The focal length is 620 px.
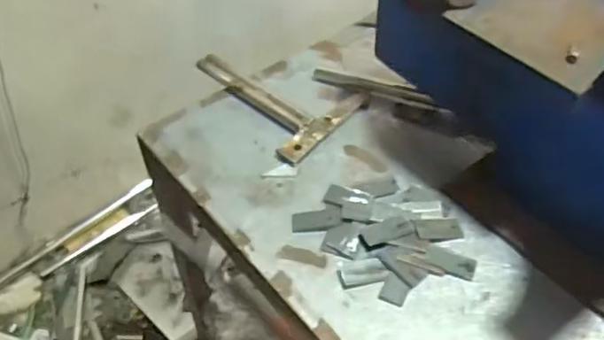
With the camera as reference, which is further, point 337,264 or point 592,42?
point 337,264

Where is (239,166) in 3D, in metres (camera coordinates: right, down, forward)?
(-0.070, -0.004, 0.700)

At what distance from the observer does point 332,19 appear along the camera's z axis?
143.0 cm

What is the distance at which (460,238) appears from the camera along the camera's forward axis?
0.62 metres

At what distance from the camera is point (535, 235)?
599 mm

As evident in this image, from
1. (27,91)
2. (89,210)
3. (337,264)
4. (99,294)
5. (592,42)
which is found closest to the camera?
(592,42)

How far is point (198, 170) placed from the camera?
27.31 inches

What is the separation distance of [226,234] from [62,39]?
2.008 feet

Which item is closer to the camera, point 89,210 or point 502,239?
point 502,239

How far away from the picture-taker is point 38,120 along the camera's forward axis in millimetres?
1083

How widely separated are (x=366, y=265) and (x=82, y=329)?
717mm

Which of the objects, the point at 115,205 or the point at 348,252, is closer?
the point at 348,252

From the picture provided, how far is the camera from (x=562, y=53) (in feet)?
1.70

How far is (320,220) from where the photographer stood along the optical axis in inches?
25.51

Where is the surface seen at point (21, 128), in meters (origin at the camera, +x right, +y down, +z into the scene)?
(-0.474, -0.070, 1.055)

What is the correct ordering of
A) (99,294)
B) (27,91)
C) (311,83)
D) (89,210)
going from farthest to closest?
(89,210) > (99,294) > (27,91) > (311,83)

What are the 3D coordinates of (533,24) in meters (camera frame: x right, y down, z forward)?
(0.205, -0.129, 0.552)

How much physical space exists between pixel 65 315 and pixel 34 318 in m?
0.06

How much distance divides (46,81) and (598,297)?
90.4 centimetres

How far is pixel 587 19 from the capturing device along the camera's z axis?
1.812 feet

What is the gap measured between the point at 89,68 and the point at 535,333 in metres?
0.89

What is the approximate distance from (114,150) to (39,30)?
31.9cm

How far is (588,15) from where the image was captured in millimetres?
557
